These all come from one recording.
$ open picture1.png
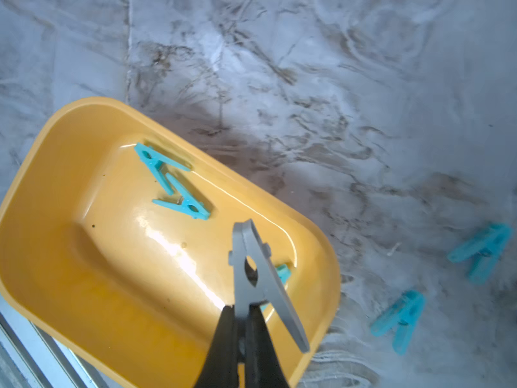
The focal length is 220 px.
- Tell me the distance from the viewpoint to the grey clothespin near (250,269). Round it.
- 9 cm.
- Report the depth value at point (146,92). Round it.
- 22 cm.
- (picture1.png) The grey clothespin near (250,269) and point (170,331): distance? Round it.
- 17 cm.
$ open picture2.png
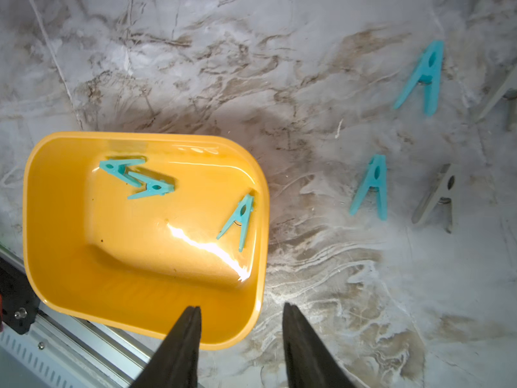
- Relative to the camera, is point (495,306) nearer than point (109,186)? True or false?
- True.
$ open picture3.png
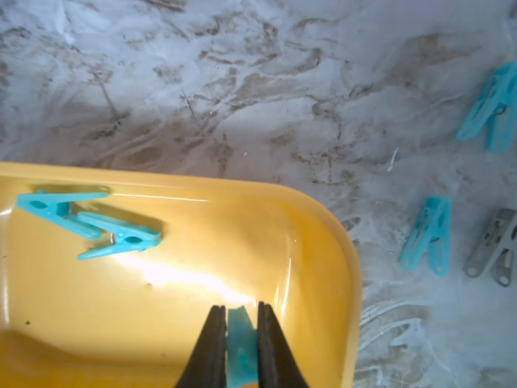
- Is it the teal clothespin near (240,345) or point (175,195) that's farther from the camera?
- Point (175,195).
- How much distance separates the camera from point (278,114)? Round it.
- 16 cm.
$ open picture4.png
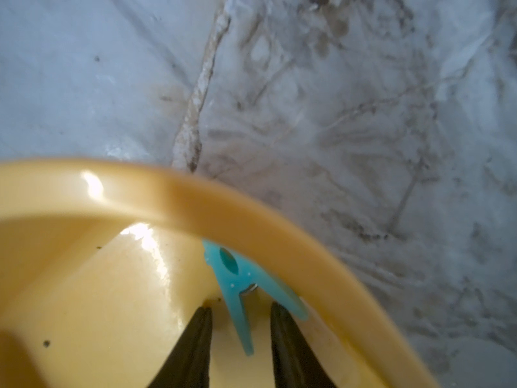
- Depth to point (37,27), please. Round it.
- 7 cm.
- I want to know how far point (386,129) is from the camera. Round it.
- 10 cm.
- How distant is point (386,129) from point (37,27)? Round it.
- 14 cm.
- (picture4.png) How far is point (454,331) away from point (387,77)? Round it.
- 12 cm.
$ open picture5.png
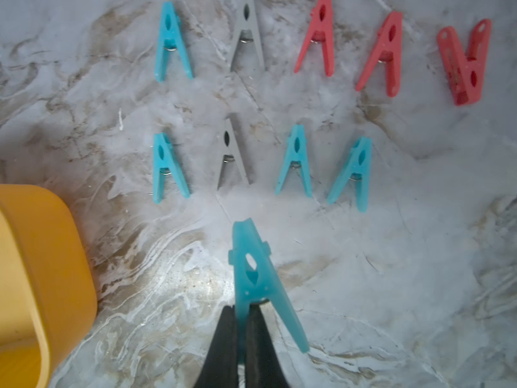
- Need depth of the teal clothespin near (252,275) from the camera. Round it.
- 9 cm.
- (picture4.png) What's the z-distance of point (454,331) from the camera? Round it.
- 12 cm.
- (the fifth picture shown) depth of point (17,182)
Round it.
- 19 cm.
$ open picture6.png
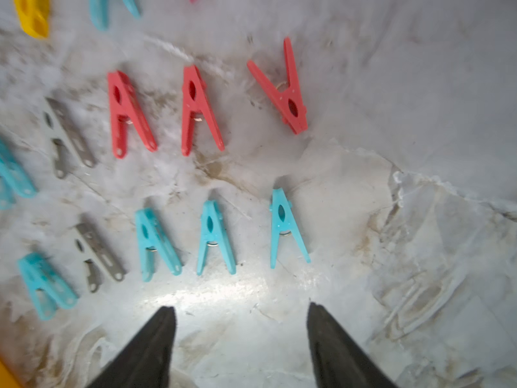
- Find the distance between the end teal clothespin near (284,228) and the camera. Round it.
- 16 cm.
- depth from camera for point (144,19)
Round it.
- 15 cm.
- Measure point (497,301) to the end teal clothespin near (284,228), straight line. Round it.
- 17 cm.
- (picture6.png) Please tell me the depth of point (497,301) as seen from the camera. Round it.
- 18 cm.
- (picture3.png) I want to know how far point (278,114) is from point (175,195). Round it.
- 9 cm.
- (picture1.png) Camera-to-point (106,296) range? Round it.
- 20 cm.
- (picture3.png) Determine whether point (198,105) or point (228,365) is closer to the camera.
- Point (228,365).
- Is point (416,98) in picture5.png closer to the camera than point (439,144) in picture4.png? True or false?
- False.
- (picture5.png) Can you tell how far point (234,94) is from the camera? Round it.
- 18 cm.
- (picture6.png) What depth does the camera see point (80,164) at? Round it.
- 15 cm.
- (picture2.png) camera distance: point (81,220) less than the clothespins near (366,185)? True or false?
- False.
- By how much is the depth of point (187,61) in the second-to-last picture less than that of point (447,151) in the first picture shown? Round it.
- 5 cm.
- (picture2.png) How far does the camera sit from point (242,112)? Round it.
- 23 cm.
